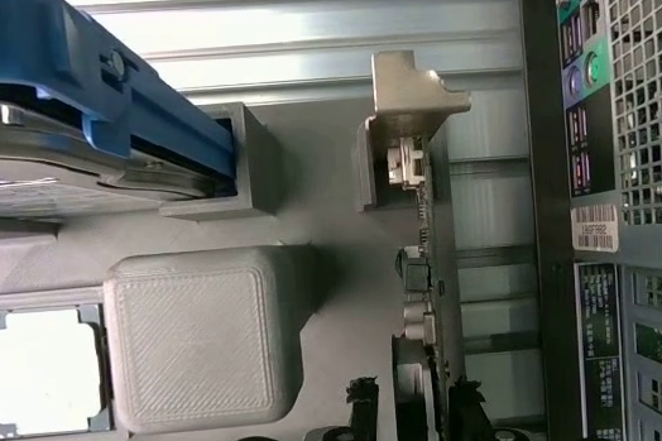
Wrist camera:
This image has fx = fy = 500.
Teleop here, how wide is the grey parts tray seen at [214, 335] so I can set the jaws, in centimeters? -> 3.0 centimeters.
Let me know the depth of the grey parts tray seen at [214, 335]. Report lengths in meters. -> 0.077 meters.
